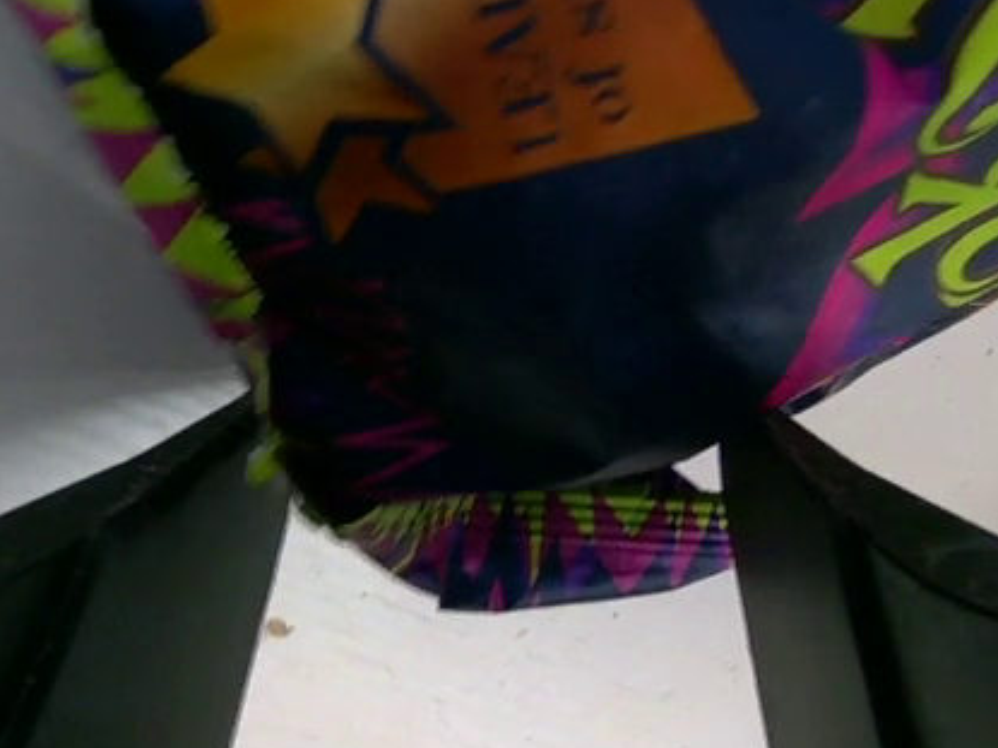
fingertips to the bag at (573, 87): 8.5 cm
